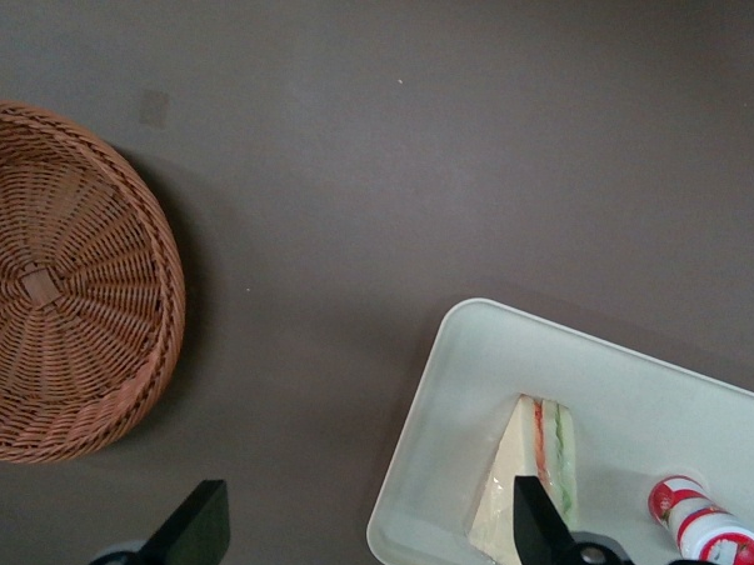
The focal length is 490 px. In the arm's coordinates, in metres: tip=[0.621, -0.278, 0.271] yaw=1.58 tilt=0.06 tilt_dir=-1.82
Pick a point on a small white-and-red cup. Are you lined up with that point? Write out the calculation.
Small white-and-red cup: at (705, 525)
Where the gripper would land: (407, 321)
Error right in the image ≈ 0.223 m
Error up in the image ≈ -0.137 m
Image right, in the arm's axes = (cos(yaw), sin(yaw)) = (cos(1.58), sin(1.58)) = (-0.009, 1.000)
Image up, in the arm's axes = (-sin(yaw), cos(yaw)) = (-1.000, -0.009)
Move = error right * image right + error up * image up = 0.223 * (-0.009, 1.000) + (-0.137) * (-1.000, -0.009) = (0.135, 0.224) m
Target = tip + move = (0.621, -0.278) + (0.135, 0.224) = (0.756, -0.054) m
Length of the move = sqrt(0.135^2 + 0.224^2) = 0.262 m
Lined up (within 0.02 m)? 0.262 >= 0.02, so no
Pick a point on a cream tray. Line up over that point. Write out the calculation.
Cream tray: at (625, 394)
Where the gripper would land: (407, 321)
Error right in the image ≈ 0.190 m
Error up in the image ≈ -0.064 m
Image right, in the arm's axes = (cos(yaw), sin(yaw)) = (cos(1.58), sin(1.58)) = (-0.009, 1.000)
Image up, in the arm's axes = (-sin(yaw), cos(yaw)) = (-1.000, -0.009)
Move = error right * image right + error up * image up = 0.190 * (-0.009, 1.000) + (-0.064) * (-1.000, -0.009) = (0.062, 0.191) m
Target = tip + move = (0.621, -0.278) + (0.062, 0.191) = (0.683, -0.087) m
Length of the move = sqrt(0.062^2 + 0.191^2) = 0.201 m
Lined up already (within 0.02 m)? 0.201 >= 0.02, so no
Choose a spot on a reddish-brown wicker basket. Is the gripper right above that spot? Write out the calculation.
Reddish-brown wicker basket: at (75, 288)
Where the gripper would land: (407, 321)
Error right in the image ≈ -0.291 m
Error up in the image ≈ 0.031 m
Image right, in the arm's axes = (cos(yaw), sin(yaw)) = (cos(1.58), sin(1.58)) = (-0.009, 1.000)
Image up, in the arm's axes = (-sin(yaw), cos(yaw)) = (-1.000, -0.009)
Move = error right * image right + error up * image up = -0.291 * (-0.009, 1.000) + 0.031 * (-1.000, -0.009) = (-0.028, -0.291) m
Target = tip + move = (0.621, -0.278) + (-0.028, -0.291) = (0.593, -0.569) m
Length of the move = sqrt((-0.028)^2 + (-0.291)^2) = 0.292 m
Lined up (within 0.02 m)? 0.292 >= 0.02, so no
